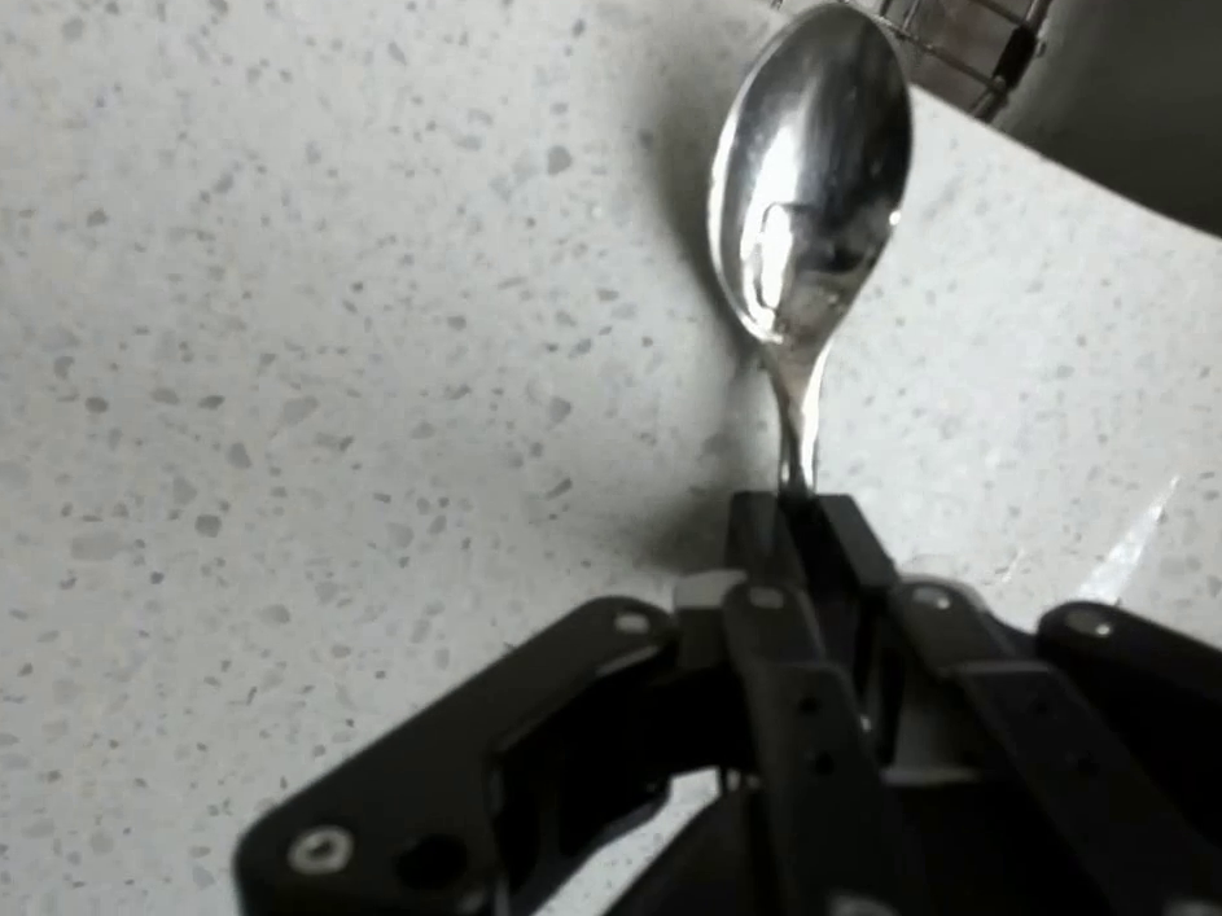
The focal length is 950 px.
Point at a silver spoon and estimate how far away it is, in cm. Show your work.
Pixel: (813, 178)
Edge pixels: (708, 204), (875, 263)
Apparent span = √((875 − 708)² + (263 − 204)²) = 177 px
Actual span ≈ 3.0 cm
Depth = focal length × actual span ÷ apparent span = 950 × 3.0 ÷ 177 = 16.1 cm
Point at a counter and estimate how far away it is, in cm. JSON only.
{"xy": [172, 373], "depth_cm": 14.5}
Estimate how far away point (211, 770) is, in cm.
15.9
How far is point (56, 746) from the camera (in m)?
0.153
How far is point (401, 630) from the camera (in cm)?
16.1
